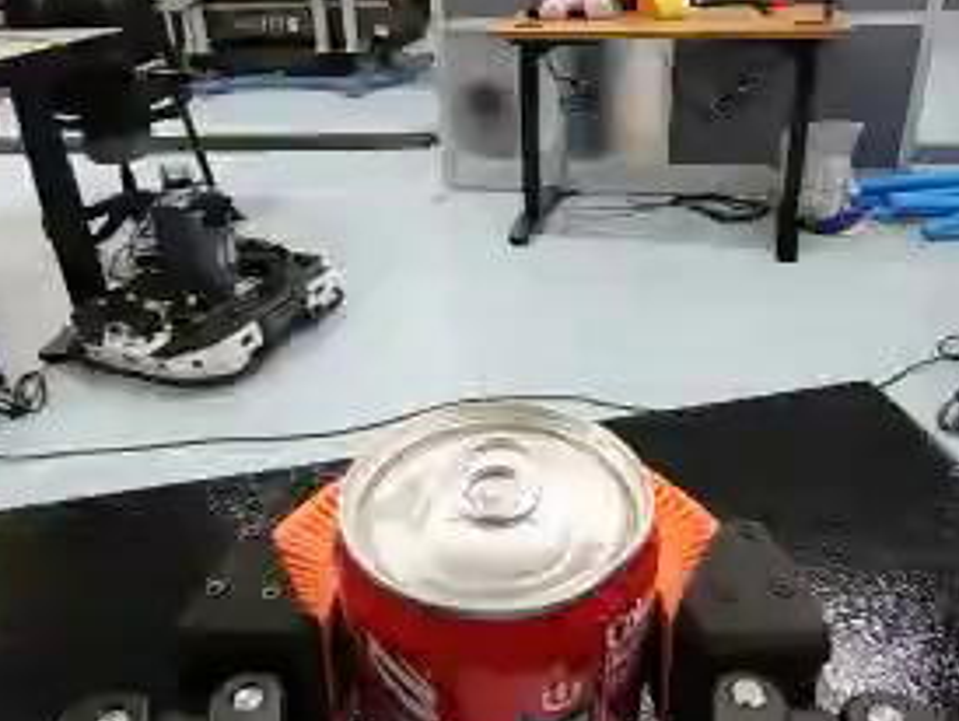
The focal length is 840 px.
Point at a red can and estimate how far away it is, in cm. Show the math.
Location: (502, 547)
Edge pixels: (358, 680), (638, 680)
Size in pixels = 638 - 358 = 280 px
Actual size ≈ 4.9 cm
Distance from the camera = focal length × actual size / size in pixels = 840 × 4.9 / 280 = 14.7 cm
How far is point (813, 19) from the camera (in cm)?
251.0
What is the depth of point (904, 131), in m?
2.94
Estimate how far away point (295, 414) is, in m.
1.97
